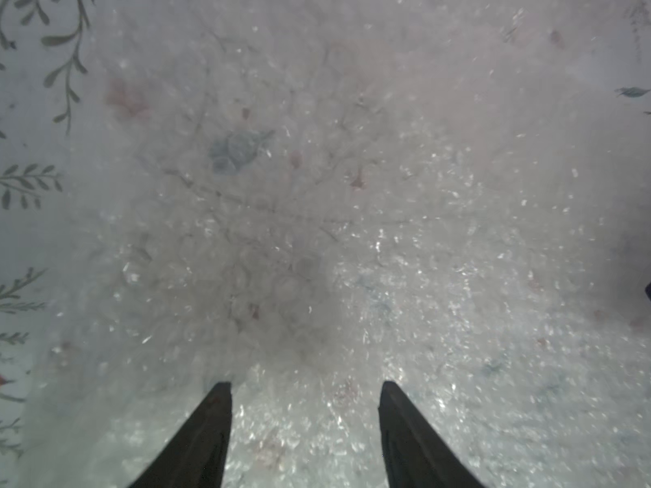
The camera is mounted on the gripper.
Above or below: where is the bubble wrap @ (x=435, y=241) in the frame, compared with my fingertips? Above
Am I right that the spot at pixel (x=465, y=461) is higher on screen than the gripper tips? No
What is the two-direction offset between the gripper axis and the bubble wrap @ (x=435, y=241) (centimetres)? Right by 6.4 cm / up by 2.2 cm
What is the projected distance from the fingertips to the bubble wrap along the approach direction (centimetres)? 6.8 cm
